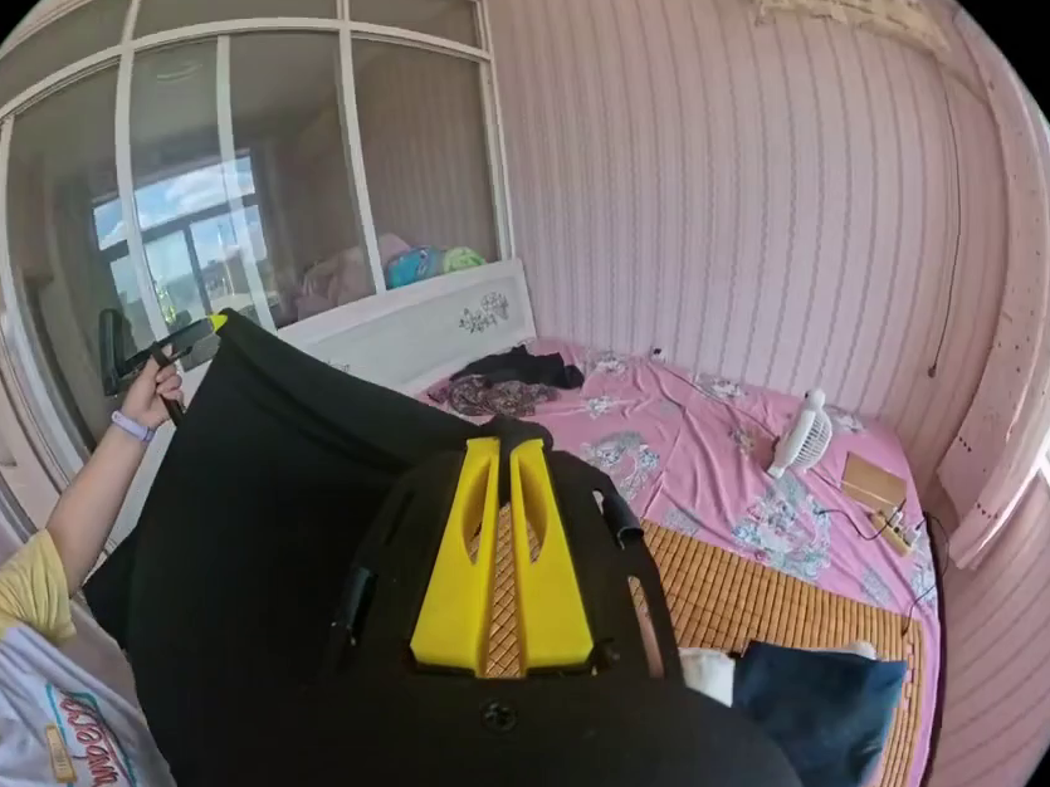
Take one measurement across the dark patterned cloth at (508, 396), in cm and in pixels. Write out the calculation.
Real size ≈ 58.3 cm
Opposite edges: (429, 396), (556, 396)
Apparent size = 556 − 429 = 127 px
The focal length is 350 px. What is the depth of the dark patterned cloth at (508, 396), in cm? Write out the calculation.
Depth = focal length × real size / apparent size = 350 × 58.3 / 127 = 160.7 cm
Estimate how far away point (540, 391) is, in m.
1.507
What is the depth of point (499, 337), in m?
1.946
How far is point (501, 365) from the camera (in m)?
1.691
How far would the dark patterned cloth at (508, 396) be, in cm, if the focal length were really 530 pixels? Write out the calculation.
Depth = focal length × real size / apparent size = 530 × 58.3 / 127 = 243.3 cm
